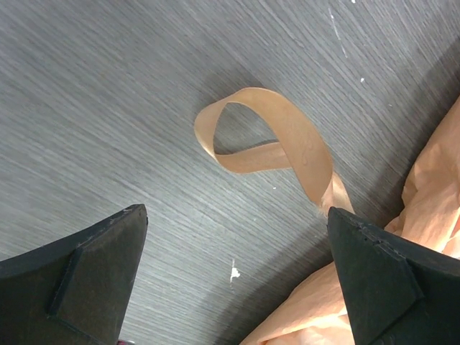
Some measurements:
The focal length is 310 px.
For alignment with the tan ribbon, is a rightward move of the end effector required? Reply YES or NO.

YES

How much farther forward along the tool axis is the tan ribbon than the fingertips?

0.077 m

